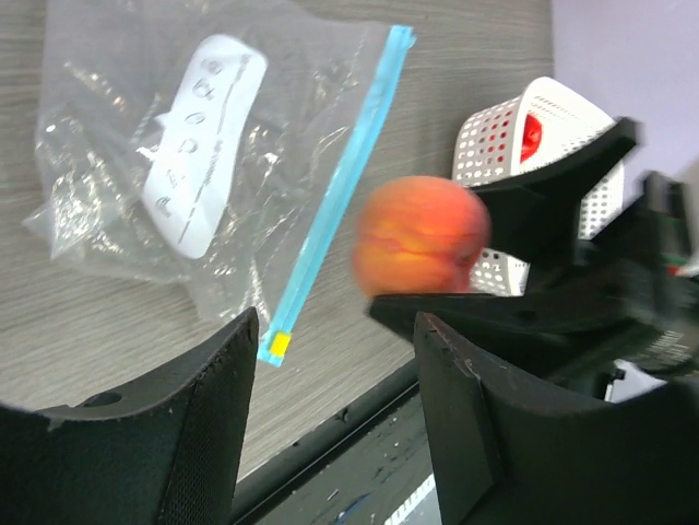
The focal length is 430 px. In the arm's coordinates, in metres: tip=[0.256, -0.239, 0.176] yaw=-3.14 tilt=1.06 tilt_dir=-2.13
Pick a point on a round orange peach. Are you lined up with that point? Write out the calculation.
Round orange peach: pixel (423, 234)
Spot straight below the gripper: (164, 284)
Error right in the picture ≈ 0.065 m
Error up in the picture ≈ 0.030 m
Picture right, in the arm's axes = (cos(yaw), sin(yaw)) = (cos(-3.14), sin(-3.14)) = (-1.000, -0.002)
Picture up, in the arm's axes = (-sin(yaw), cos(yaw)) = (0.002, -1.000)
Move = error right × picture right + error up × picture up = 0.065 × (-1.000, -0.002) + 0.030 × (0.002, -1.000) = (-0.065, -0.030) m
Goal = tip + move = (0.256, -0.239) + (-0.065, -0.030) = (0.191, -0.269) m
Distance to move = √((-0.065)² + (-0.030)²) = 0.072 m
Lined up (within 0.02 m)? 0.072 ≥ 0.02, so no
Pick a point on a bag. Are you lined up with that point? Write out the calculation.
Bag: pixel (208, 128)
Spot straight below the gripper: (164, 284)
Error right in the picture ≈ -0.010 m, ignoring height (the point only appears right of the landing spot because of the viewpoint)
Error up in the picture ≈ 0.078 m
Picture right, in the arm's axes = (cos(yaw), sin(yaw)) = (cos(-3.14), sin(-3.14)) = (-1.000, -0.002)
Picture up, in the arm's axes = (-sin(yaw), cos(yaw)) = (0.002, -1.000)
Move = error right × picture right + error up × picture up = -0.010 × (-1.000, -0.002) + 0.078 × (0.002, -1.000) = (0.010, -0.078) m
Goal = tip + move = (0.256, -0.239) + (0.010, -0.078) = (0.266, -0.317) m
Distance to move = √(0.010² + (-0.078)²) = 0.079 m
Lined up (within 0.02 m)? 0.079 ≥ 0.02, so no
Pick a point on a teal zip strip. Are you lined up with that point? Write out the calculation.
Teal zip strip: pixel (401, 38)
Spot straight below the gripper: (164, 284)
Error right in the picture ≈ 0.091 m
Error up in the picture ≈ 0.142 m
Picture right, in the arm's axes = (cos(yaw), sin(yaw)) = (cos(-3.14), sin(-3.14)) = (-1.000, -0.002)
Picture up, in the arm's axes = (-sin(yaw), cos(yaw)) = (0.002, -1.000)
Move = error right × picture right + error up × picture up = 0.091 × (-1.000, -0.002) + 0.142 × (0.002, -1.000) = (-0.091, -0.142) m
Goal = tip + move = (0.256, -0.239) + (-0.091, -0.142) = (0.165, -0.381) m
Distance to move = √((-0.091)² + (-0.142)²) = 0.169 m
Lined up (within 0.02 m)? 0.169 ≥ 0.02, so no
